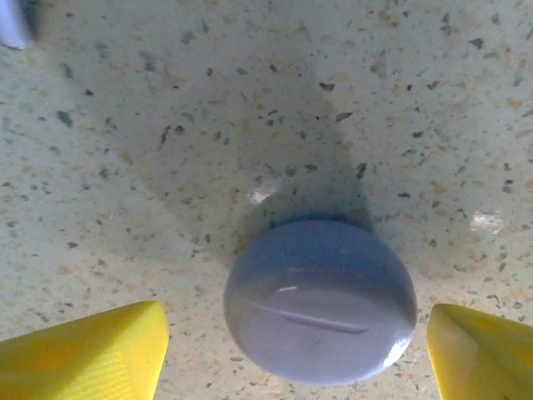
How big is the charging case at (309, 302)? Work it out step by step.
True size: about 4.7 cm
Endpoints: (223, 302), (415, 302)
Size in the image = 415 - 223 = 192 px
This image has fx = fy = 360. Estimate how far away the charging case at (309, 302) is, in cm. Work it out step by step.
Depth = focal length * true size / size in the image = 360 * 4.7 / 192 = 8.8 cm
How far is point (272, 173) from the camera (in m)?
0.090
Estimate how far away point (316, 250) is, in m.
0.081
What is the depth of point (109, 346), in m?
0.068
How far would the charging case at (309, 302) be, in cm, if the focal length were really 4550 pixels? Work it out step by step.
Depth = focal length * true size / size in the image = 4550 * 4.7 / 192 = 111.4 cm
